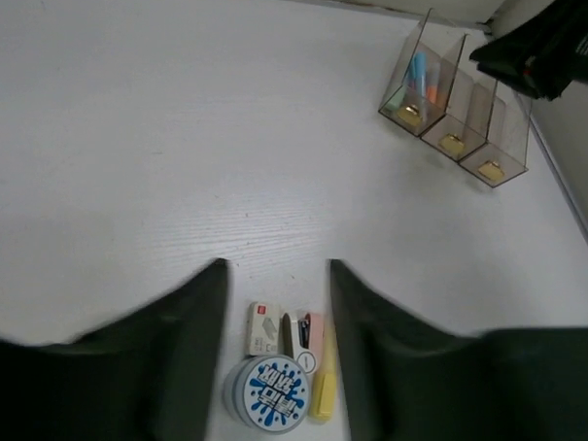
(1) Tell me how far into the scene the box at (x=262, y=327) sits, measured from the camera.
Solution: 386 millimetres
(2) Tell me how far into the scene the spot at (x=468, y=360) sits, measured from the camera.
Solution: 39 millimetres
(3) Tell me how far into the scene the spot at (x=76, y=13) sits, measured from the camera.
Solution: 462 millimetres
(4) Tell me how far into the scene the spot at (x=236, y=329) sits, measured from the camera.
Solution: 390 millimetres
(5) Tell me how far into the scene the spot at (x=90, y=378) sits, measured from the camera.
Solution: 50 millimetres
